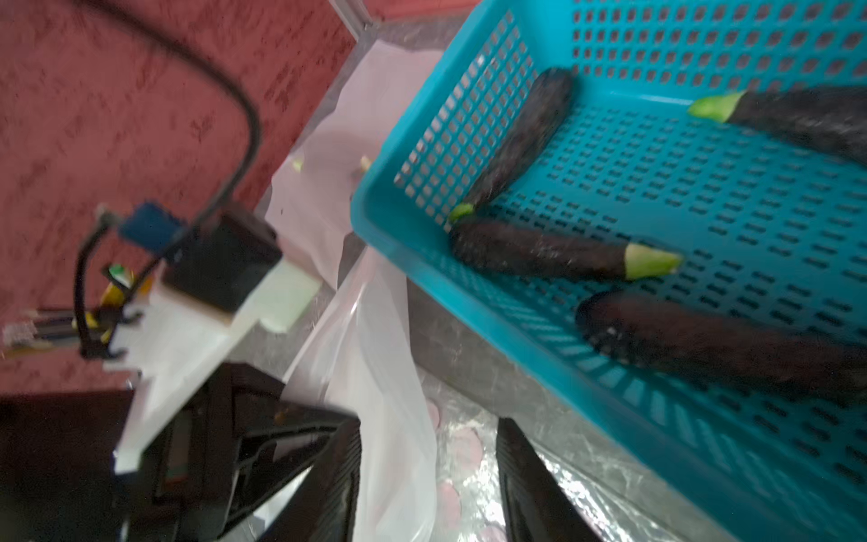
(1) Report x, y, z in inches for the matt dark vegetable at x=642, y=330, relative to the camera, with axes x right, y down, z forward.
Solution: (5.0, 1.4, 7.0)
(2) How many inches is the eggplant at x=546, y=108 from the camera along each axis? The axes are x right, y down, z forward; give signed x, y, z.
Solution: (3.9, -4.8, 10.1)
